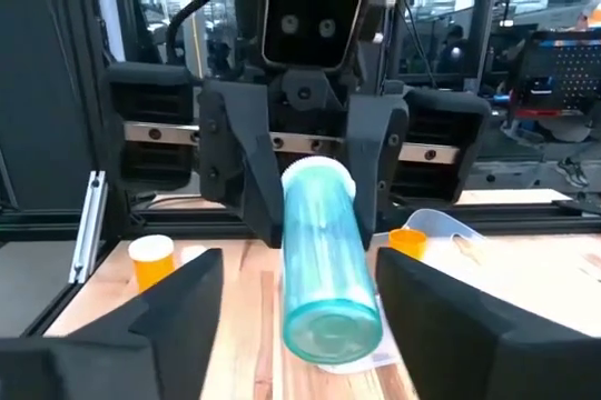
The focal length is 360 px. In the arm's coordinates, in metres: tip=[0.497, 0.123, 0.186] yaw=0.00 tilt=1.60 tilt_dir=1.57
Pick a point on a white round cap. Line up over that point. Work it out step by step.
White round cap: at (150, 248)
Going straight down, the gripper lands at: (306, 261)
Offset right in the image ~ -0.139 m
Offset up in the image ~ 0.240 m
Image right, in the arm's axes = (cos(yaw), sin(yaw)) = (cos(0.00), sin(0.00)) = (1.000, 0.000)
Image up, in the arm's axes = (-sin(yaw), cos(yaw)) = (0.000, 1.000)
Move = offset right * image right + offset up * image up = -0.139 * (1.000, 0.000) + 0.240 * (0.000, 1.000) = (-0.139, 0.240) m
Target = tip + move = (0.497, 0.123) + (-0.139, 0.240) = (0.358, 0.363) m
Length of the move = sqrt((-0.139)**2 + 0.240**2) = 0.277 m
Lined up before the move (within 0.02 m)? 0.277 >= 0.02, so no
